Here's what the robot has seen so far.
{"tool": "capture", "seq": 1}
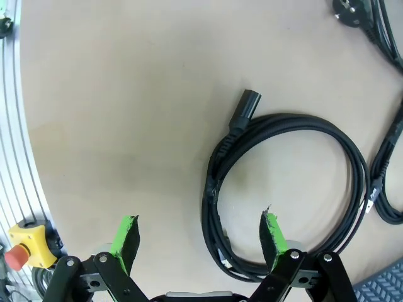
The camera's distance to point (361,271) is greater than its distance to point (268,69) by 53 mm.
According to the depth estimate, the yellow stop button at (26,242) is 285 mm from the camera.
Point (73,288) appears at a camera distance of 72 mm.
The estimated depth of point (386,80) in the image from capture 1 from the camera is 179 mm.
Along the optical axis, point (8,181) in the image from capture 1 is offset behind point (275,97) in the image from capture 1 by 141 mm.
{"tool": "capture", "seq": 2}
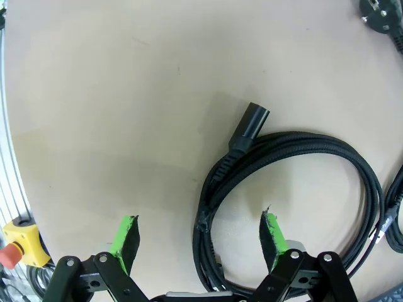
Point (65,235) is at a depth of 171 mm.
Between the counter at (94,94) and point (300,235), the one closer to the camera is the counter at (94,94).
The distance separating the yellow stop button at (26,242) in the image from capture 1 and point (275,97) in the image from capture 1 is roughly 425 mm.
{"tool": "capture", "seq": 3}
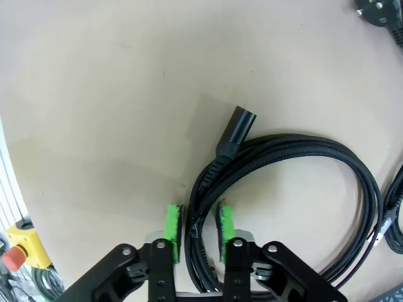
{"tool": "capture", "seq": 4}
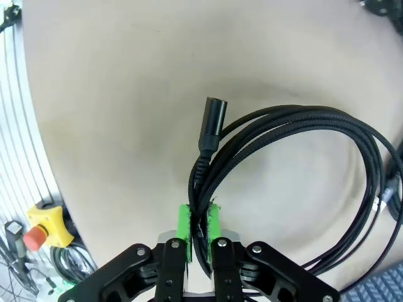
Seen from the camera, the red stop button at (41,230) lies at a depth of 317 mm.
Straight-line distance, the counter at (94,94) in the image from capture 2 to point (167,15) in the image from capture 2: 75 mm.
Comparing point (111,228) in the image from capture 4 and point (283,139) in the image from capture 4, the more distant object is point (111,228) in the image from capture 4.
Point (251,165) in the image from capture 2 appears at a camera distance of 146 mm.
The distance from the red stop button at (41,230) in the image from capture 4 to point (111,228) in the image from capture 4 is 226 mm.
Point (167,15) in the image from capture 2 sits 133 mm from the camera.
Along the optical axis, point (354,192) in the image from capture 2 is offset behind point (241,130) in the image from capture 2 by 24 mm.
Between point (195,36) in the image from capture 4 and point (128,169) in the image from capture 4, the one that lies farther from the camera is point (128,169) in the image from capture 4.
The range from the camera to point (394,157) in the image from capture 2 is 157 mm.
